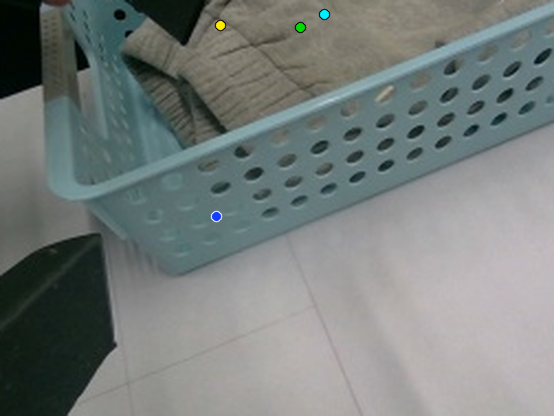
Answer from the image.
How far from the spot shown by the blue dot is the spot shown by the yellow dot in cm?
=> 12.9 cm.
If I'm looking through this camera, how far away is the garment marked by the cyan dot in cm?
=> 27.2 cm.
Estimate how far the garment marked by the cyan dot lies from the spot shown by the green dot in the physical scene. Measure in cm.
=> 2.0 cm.
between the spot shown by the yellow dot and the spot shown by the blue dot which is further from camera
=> The spot shown by the yellow dot.
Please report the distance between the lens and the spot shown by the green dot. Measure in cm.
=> 26.3 cm.
